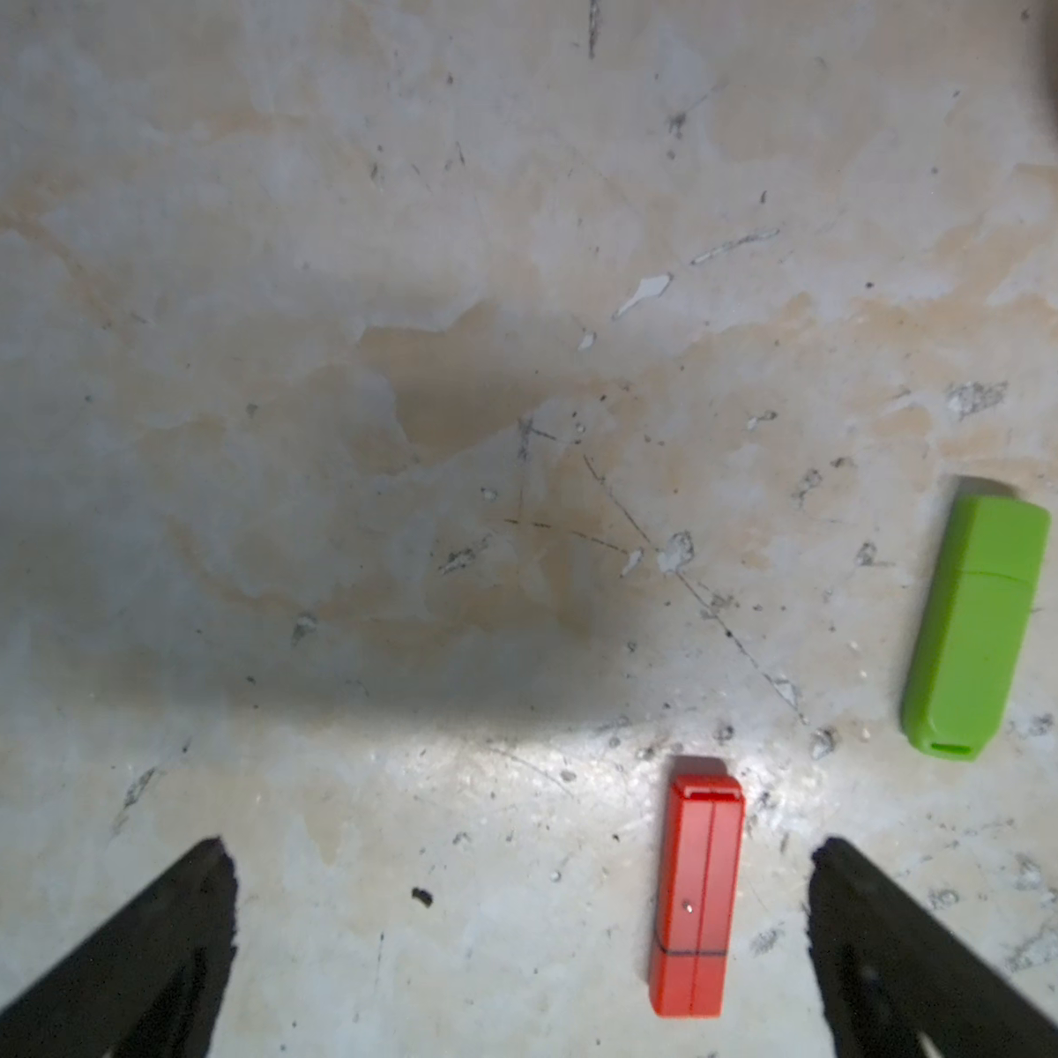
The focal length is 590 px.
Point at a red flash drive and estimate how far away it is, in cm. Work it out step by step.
Location: (704, 799)
Endpoints: (659, 892), (734, 900)
Span in the image = √((734 - 659)² + (900 - 892)²) = 75 px
True span ≈ 1.8 cm
Distance from the camera = focal length × true span / span in the image = 590 × 1.8 / 75 = 14.2 cm
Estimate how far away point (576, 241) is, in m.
0.13
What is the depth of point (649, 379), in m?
0.13
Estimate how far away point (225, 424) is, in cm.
13.0
